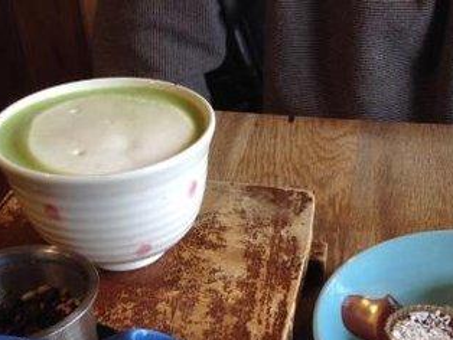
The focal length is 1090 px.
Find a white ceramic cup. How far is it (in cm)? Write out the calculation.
Location: (119, 196)
Edges: (12, 188), (202, 193)
Size in pixels = sqrt((202 - 12)**2 + (193 - 188)**2) = 190 px
Actual size ~ 8.6 cm
Depth = focal length * actual size / size in pixels = 1090 * 8.6 / 190 = 49.3 cm
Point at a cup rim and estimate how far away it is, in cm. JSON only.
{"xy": [101, 82], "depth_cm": 54.0}
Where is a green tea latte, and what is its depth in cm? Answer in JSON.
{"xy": [100, 131], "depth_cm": 50.3}
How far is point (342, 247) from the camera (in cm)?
59.3
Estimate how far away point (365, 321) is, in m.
0.53
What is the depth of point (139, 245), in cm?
50.9
